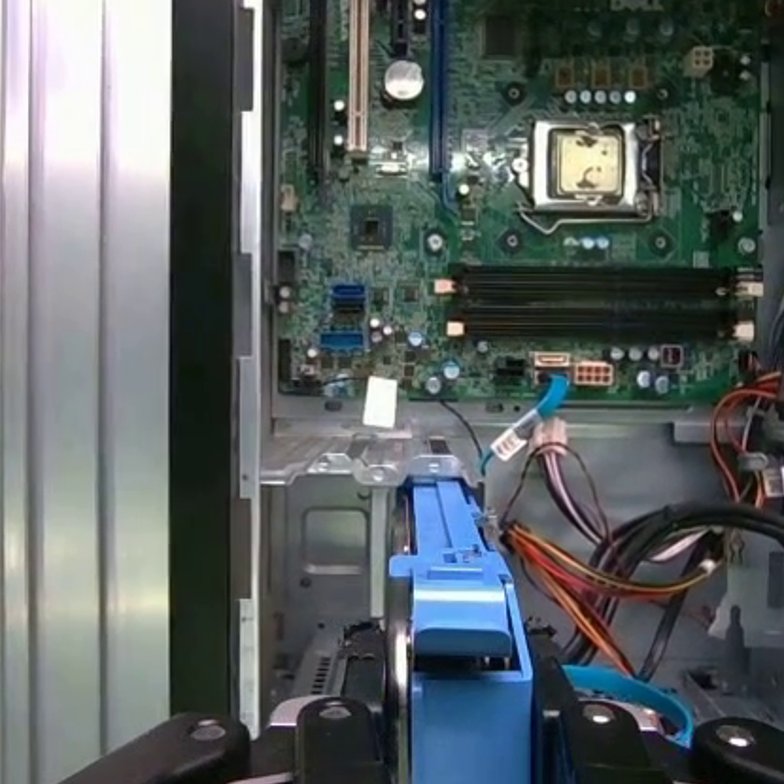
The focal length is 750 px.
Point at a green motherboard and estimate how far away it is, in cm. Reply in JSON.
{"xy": [511, 140], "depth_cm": 38.1}
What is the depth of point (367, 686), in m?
0.125
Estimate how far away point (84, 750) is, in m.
0.410
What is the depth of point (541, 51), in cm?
37.9
